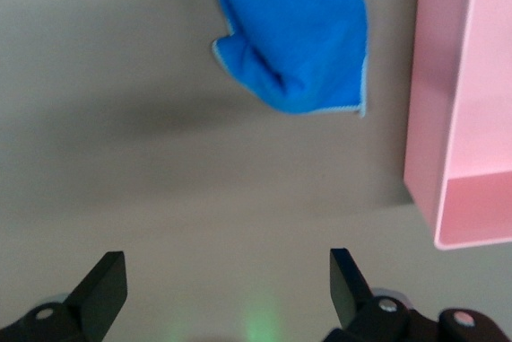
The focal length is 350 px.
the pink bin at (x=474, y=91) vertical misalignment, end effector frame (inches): 2.9 up
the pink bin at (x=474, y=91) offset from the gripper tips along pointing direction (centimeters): 23.4
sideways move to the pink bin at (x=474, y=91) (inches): 10.4 right
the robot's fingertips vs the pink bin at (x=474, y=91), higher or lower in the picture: lower
